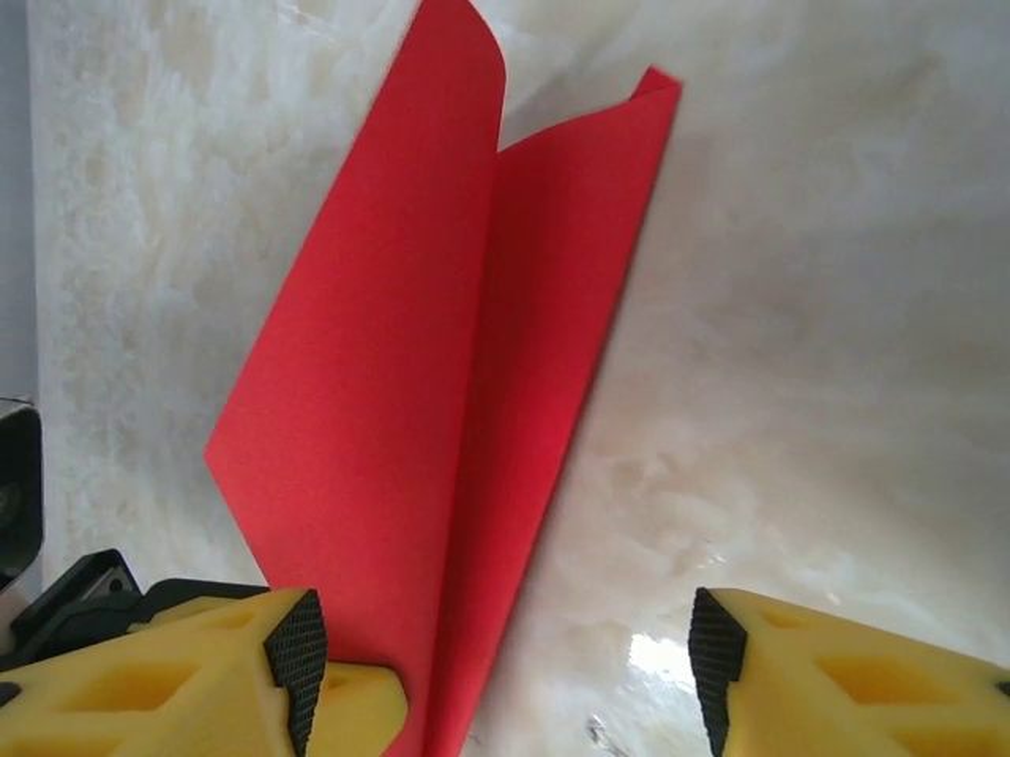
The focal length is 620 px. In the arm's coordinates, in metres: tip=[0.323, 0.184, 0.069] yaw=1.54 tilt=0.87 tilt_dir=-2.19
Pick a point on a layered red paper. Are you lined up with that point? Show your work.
Layered red paper: at (390, 440)
Where the gripper would land, going straight down: (696, 545)
Error right in the picture ≈ -0.044 m
Error up in the picture ≈ 0.024 m
Picture right, in the arm's axes = (cos(yaw), sin(yaw)) = (cos(1.54), sin(1.54)) = (0.031, 1.000)
Picture up, in the arm's axes = (-sin(yaw), cos(yaw)) = (-1.000, 0.031)
Move = error right * picture right + error up * picture up = -0.044 * (0.031, 1.000) + 0.024 * (-1.000, 0.031) = (-0.025, -0.043) m
Goal = tip + move = (0.323, 0.184) + (-0.025, -0.043) = (0.298, 0.141) m
Distance to move = sqrt((-0.025)^2 + (-0.043)^2) = 0.050 m
Lined up (within 0.02 m)? 0.050 >= 0.02, so no
